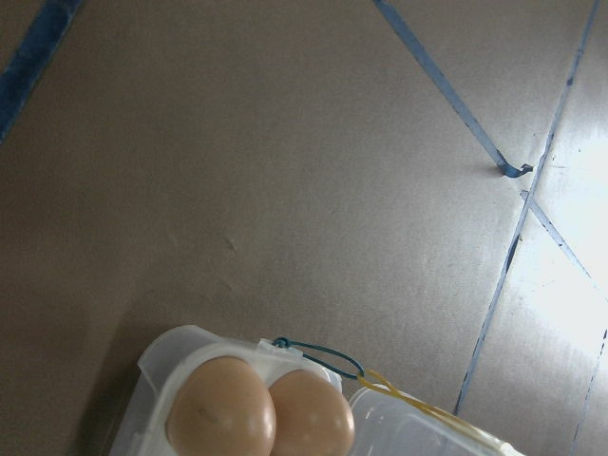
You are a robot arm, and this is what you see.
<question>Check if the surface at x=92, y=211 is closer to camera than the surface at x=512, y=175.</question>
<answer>Yes</answer>
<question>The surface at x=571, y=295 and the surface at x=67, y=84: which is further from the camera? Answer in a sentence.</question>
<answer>The surface at x=571, y=295 lies farther out.</answer>
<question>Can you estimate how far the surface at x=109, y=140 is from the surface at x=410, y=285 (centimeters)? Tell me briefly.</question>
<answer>Straight line: 22.8 cm.</answer>
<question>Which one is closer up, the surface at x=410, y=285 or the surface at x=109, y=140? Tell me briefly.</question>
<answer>The surface at x=109, y=140.</answer>
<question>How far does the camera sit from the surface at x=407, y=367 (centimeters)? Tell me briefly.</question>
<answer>33.6 cm, roughly.</answer>
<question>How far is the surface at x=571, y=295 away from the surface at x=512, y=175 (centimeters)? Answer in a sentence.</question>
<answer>I'd say 26.2 cm.</answer>
